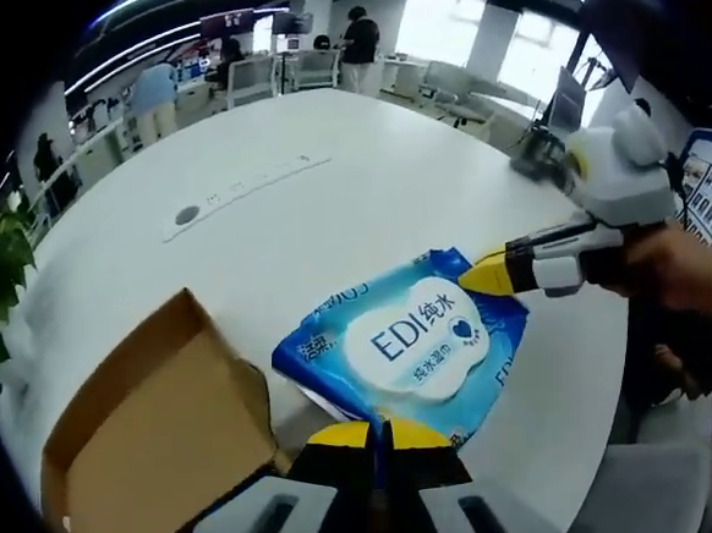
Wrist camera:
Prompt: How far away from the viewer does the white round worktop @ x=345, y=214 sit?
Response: Looks like 31.6 centimeters.

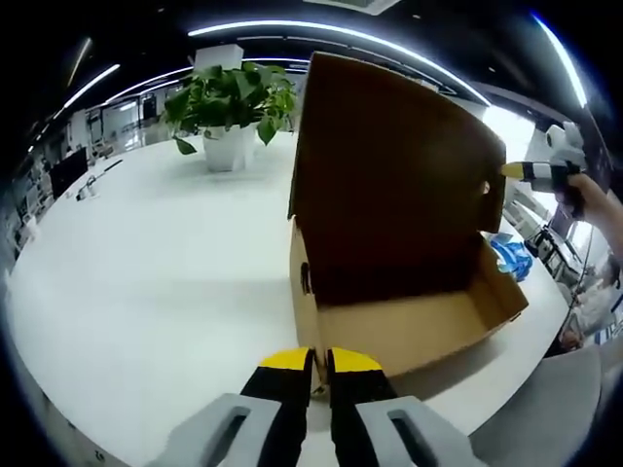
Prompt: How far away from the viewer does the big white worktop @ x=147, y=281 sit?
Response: Looks like 20.5 centimeters.

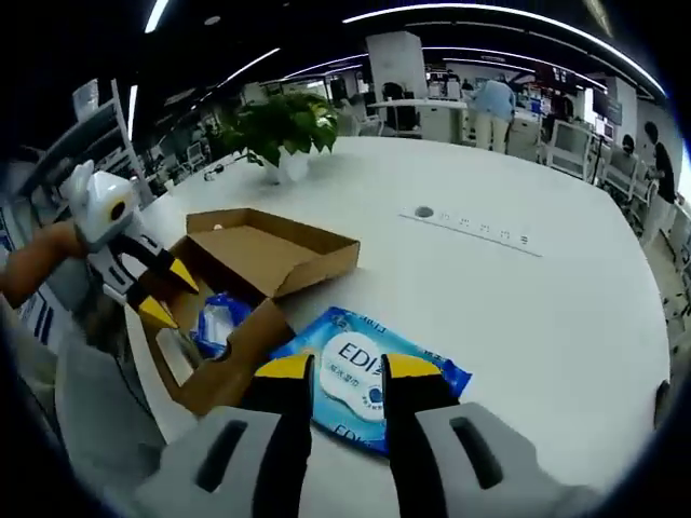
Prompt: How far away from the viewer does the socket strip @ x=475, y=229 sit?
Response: Looks like 37.3 centimeters.

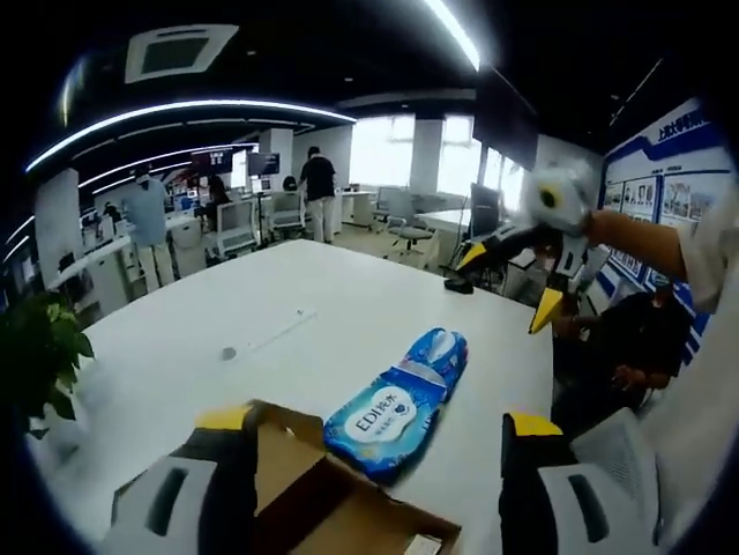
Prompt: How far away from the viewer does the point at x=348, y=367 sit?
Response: Looks like 43.8 centimeters.

